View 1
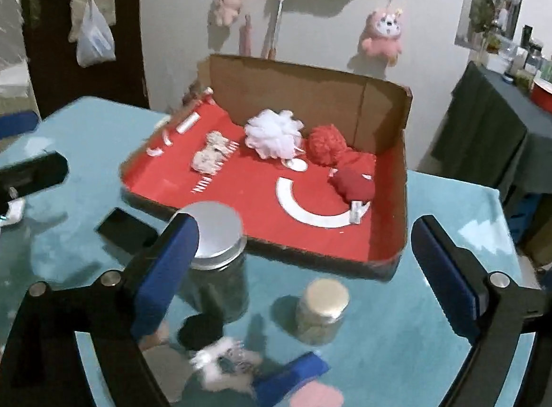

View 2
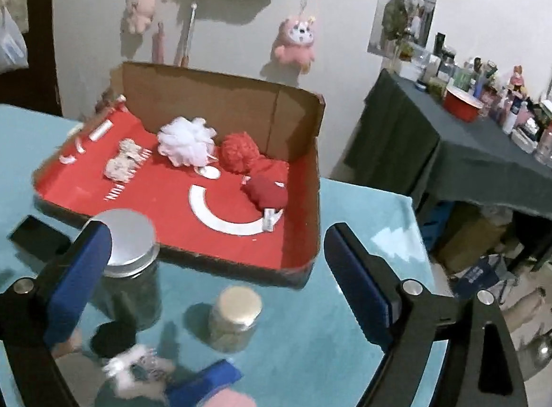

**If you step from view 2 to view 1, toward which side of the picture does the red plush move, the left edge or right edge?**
right edge

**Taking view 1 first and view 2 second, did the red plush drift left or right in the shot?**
left

